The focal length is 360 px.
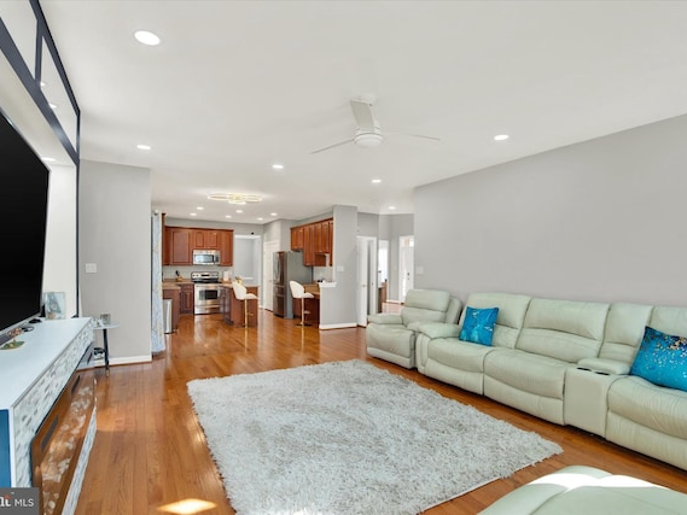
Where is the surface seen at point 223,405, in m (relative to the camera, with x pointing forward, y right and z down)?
(3.33, -1.11, 1.37)

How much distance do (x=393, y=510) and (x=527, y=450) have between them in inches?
49.1

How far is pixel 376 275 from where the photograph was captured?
8371mm

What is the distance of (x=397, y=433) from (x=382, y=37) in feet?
9.01

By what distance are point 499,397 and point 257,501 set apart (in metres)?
2.47

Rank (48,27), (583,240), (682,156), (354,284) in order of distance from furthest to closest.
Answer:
(354,284)
(583,240)
(682,156)
(48,27)

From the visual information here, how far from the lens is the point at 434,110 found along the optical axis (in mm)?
2996

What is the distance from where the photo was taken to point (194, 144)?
383 centimetres

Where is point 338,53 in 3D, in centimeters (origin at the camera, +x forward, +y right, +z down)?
(219, -3, -123)

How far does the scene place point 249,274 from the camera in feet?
37.5

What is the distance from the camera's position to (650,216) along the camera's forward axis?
3.23 metres

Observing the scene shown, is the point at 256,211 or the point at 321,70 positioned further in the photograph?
the point at 256,211

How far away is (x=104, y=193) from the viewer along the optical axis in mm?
4539

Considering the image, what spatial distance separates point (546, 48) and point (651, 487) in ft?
7.40

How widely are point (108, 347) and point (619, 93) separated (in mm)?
5776

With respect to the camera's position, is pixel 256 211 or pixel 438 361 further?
pixel 256 211

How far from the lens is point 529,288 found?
13.8 ft

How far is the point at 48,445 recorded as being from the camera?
1.41m

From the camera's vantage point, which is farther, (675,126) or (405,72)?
(675,126)

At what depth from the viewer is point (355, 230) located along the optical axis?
773 centimetres

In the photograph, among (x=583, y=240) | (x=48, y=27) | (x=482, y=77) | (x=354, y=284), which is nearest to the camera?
(x=48, y=27)

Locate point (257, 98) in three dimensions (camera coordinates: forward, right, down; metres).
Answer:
(2.78, -0.66, -1.23)

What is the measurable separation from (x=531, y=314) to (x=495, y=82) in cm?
246
